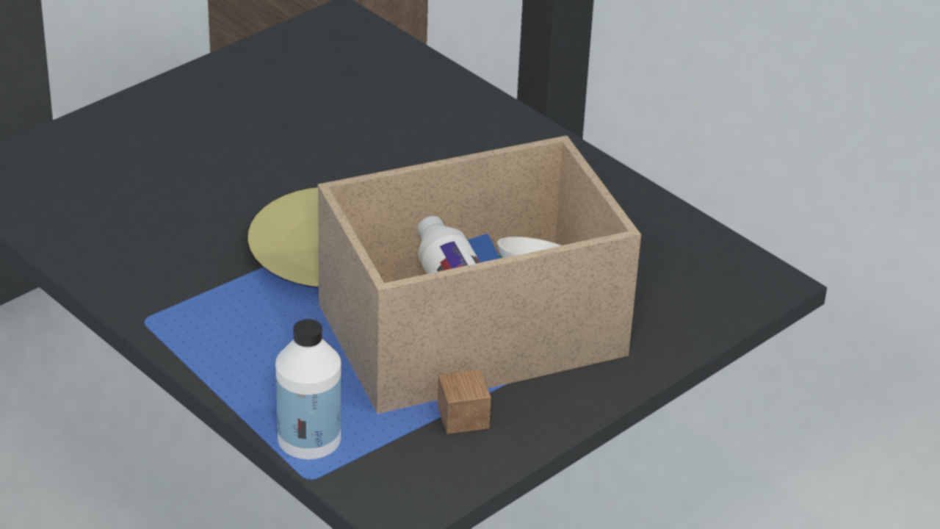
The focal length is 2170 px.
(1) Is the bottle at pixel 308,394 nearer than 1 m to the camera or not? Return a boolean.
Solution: False
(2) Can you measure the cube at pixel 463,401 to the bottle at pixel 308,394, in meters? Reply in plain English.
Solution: About 0.17 m apart.
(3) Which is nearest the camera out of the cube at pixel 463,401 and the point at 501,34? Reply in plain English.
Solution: The cube at pixel 463,401 is closer.
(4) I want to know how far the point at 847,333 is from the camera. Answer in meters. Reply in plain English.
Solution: The point at 847,333 sits about 3.86 m away.
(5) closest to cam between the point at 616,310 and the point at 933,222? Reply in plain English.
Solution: Closer: the point at 616,310
